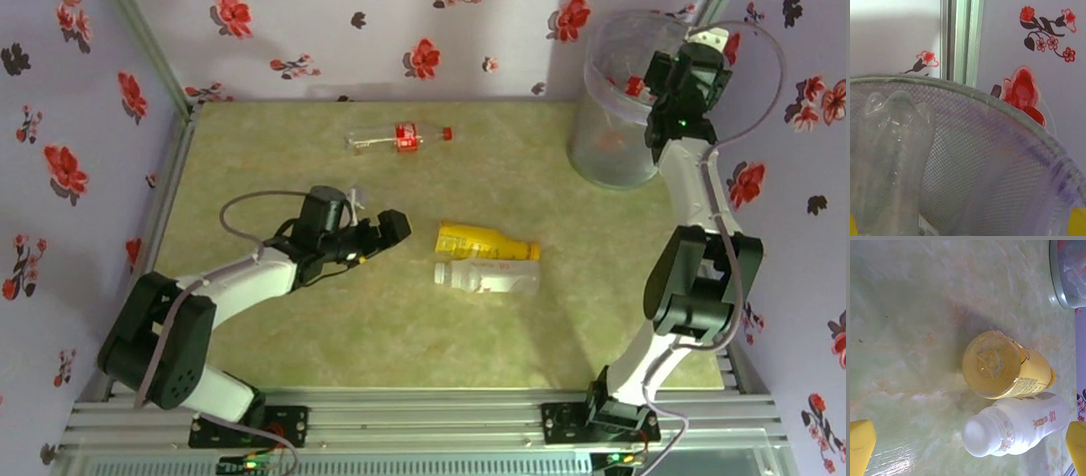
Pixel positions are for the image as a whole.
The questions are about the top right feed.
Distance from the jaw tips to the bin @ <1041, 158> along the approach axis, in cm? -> 8.7 cm
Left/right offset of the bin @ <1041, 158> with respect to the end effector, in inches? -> right 2.1 in
